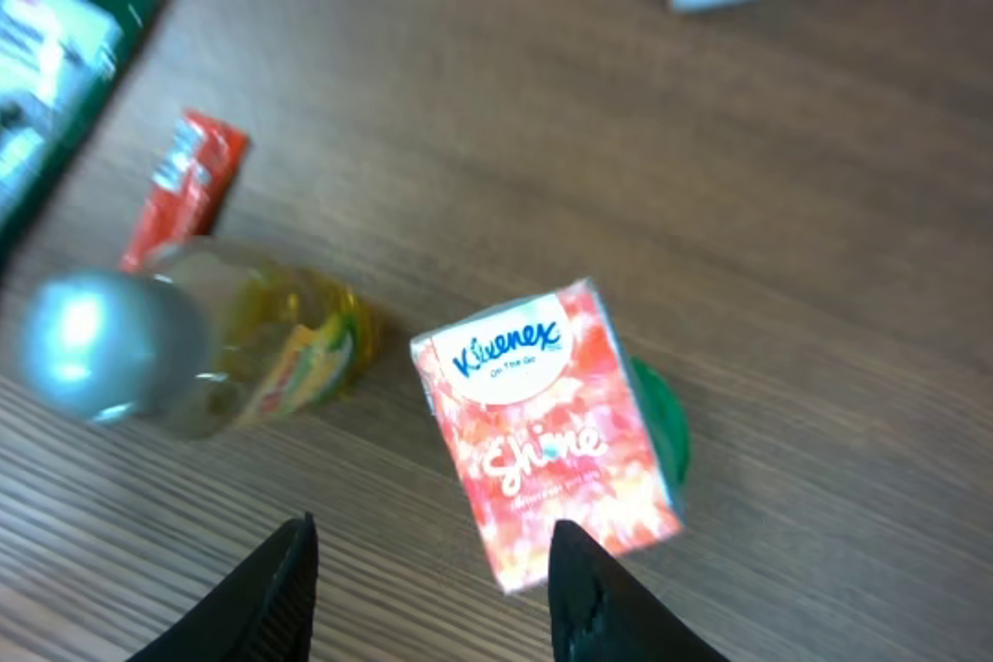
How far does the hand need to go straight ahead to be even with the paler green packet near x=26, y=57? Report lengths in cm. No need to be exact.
24 centimeters
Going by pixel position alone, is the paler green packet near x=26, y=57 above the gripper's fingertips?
Yes
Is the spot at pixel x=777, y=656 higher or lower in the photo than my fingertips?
Lower
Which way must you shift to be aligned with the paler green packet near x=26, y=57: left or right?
Left
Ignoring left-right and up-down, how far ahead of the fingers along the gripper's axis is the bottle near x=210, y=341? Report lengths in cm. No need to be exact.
6 centimeters
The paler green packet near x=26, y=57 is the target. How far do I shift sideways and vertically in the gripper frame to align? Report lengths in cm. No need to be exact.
Left by 20 centimeters, then up by 7 centimeters
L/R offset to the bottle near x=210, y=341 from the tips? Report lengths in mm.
Left by 54 millimeters
